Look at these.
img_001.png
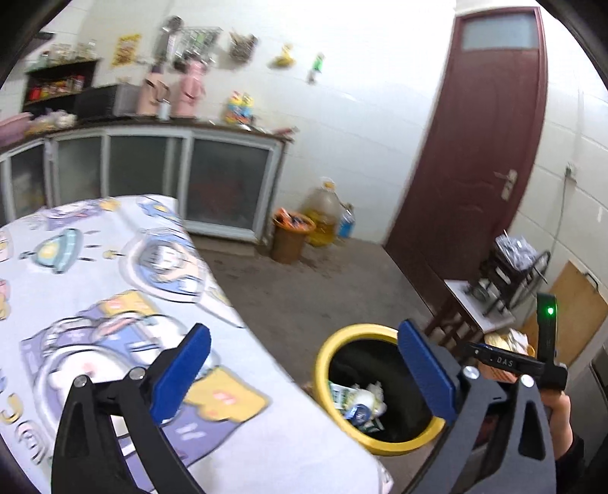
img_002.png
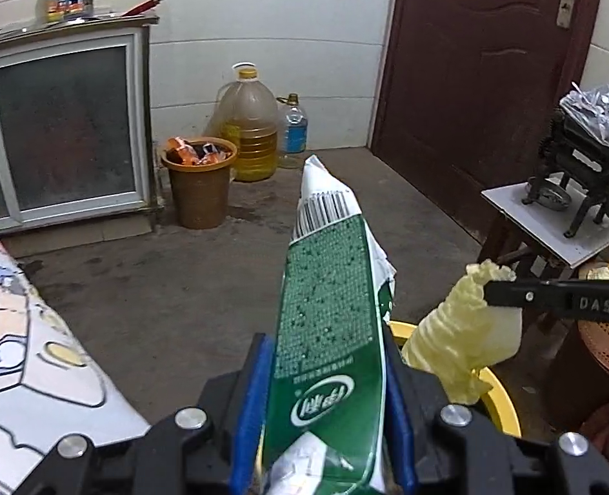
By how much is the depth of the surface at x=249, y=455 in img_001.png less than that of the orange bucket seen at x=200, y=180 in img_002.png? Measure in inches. 44.6 inches
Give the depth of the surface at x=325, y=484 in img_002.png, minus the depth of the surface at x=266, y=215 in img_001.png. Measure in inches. -48.4 inches
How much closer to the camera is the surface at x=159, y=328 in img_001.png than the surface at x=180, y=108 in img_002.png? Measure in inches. 55.6 inches
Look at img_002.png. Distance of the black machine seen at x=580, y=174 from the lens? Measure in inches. Approx. 29.9 inches
